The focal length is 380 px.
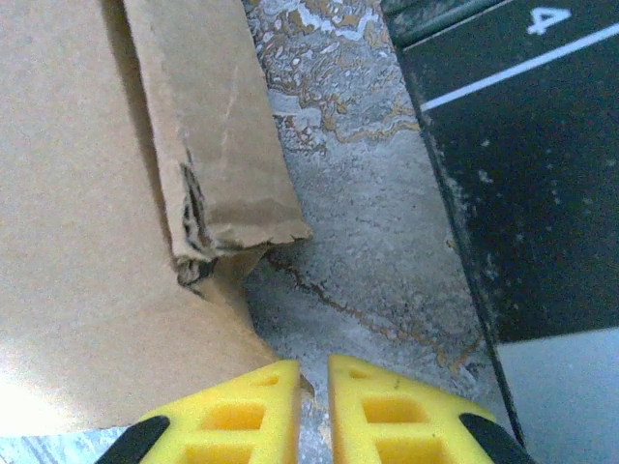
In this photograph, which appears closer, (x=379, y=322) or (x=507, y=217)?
(x=507, y=217)

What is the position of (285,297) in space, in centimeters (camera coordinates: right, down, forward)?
(-0.8, 2.1, 12.0)

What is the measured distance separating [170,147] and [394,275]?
0.219 feet

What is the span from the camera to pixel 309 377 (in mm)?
119

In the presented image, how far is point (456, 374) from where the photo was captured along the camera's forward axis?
0.10m

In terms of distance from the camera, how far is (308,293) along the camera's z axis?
11.7cm

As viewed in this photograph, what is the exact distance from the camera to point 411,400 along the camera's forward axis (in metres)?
0.07

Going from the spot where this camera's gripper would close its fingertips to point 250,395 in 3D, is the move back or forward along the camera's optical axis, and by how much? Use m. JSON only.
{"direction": "back", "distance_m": 0.022}

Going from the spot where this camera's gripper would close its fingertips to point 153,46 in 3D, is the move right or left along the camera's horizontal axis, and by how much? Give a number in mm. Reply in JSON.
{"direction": "left", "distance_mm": 31}

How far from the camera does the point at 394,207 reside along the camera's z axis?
10.4 cm

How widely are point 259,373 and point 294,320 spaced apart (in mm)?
38

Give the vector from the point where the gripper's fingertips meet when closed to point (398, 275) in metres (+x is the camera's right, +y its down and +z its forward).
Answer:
(0.024, -0.024, 0.012)

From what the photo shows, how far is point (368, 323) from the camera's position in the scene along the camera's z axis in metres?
0.11

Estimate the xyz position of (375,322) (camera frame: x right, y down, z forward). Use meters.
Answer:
(0.019, 0.026, 0.109)

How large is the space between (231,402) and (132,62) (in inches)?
2.74

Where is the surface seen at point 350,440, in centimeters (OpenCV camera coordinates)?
(0.6, 3.2, 5.8)

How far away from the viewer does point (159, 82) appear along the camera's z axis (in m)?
0.07

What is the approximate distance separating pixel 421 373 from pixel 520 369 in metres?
0.05

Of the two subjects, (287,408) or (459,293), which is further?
(459,293)

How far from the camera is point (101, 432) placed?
16.0 centimetres

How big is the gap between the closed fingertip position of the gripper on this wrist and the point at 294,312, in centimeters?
2.8

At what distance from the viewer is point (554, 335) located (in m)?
0.06

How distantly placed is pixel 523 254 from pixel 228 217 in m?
0.06

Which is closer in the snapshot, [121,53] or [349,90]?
[121,53]
